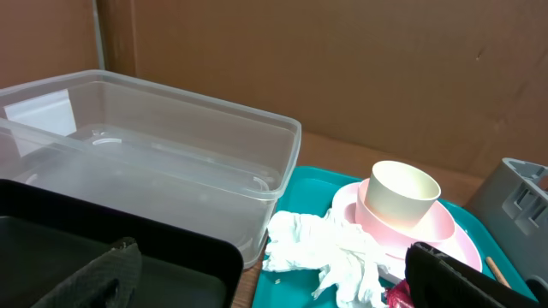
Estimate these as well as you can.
**What's the sideways correction so the jaws line up with the teal tray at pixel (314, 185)? Reply in plain English.**
The side-to-side move that centers the gripper on the teal tray is 2.4 inches to the right.

**Quick one: depth of the teal tray? Reply in plain English.**
Seen from the camera, the teal tray lies at a depth of 17.3 inches.

**The small pink bowl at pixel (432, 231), relative to the gripper: left side or right side? Reply in plain English.**
In this image, the small pink bowl sits on the gripper's right.

**How far does the TCP still need to travel forward to reach the level of the small pink bowl? Reply in plain English.**
Counting only the direction the gripper points, the small pink bowl is ahead of the jaw tips by 7.0 inches.

